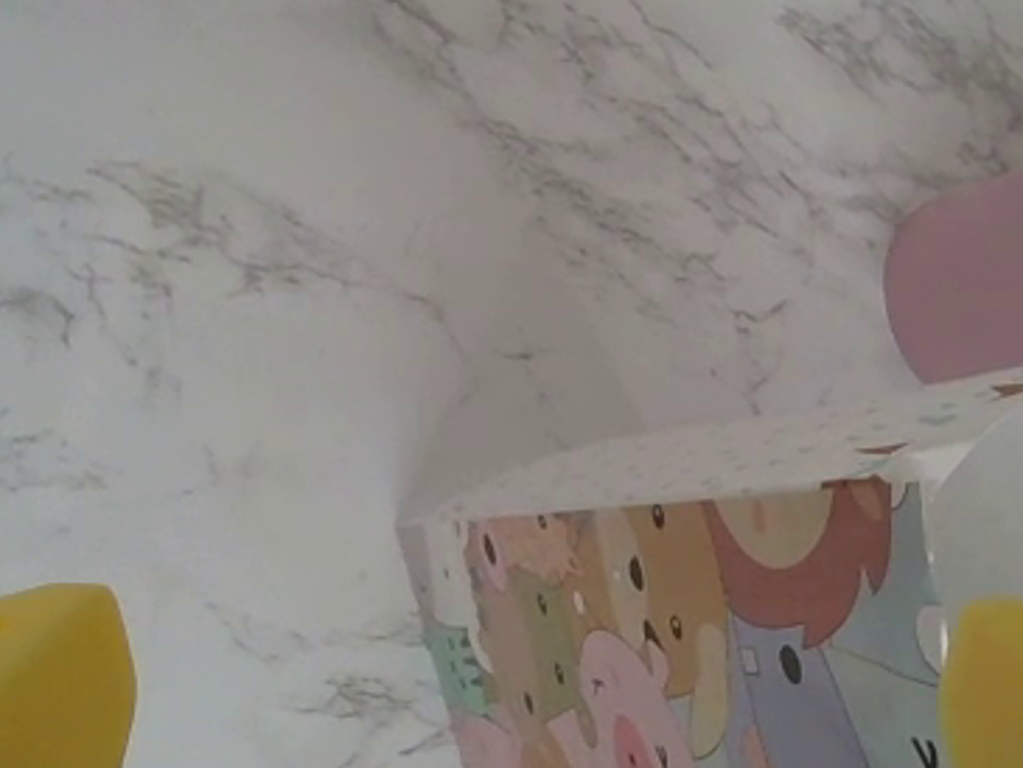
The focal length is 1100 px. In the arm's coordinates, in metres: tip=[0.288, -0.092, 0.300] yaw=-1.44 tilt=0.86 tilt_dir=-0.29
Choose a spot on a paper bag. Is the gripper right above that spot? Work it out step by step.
Paper bag: at (685, 623)
Spot straight below the gripper: (155, 603)
Offset right in the image: about 0.076 m
Offset up in the image: about 0.000 m
Image right, in the arm's axes = (cos(yaw), sin(yaw)) = (cos(-1.44), sin(-1.44)) = (0.130, -0.991)
Image up, in the arm's axes = (-sin(yaw), cos(yaw)) = (0.991, 0.130)
Move = offset right * image right + offset up * image up = 0.076 * (0.130, -0.991) + 0.000 * (0.991, 0.130) = (0.010, -0.075) m
New position = tip + move = (0.288, -0.092) + (0.010, -0.075) = (0.298, -0.167) m
Length of the move = sqrt(0.010^2 + (-0.075)^2) = 0.076 m
Lined up (within 0.02 m)? 0.076 >= 0.02, so no
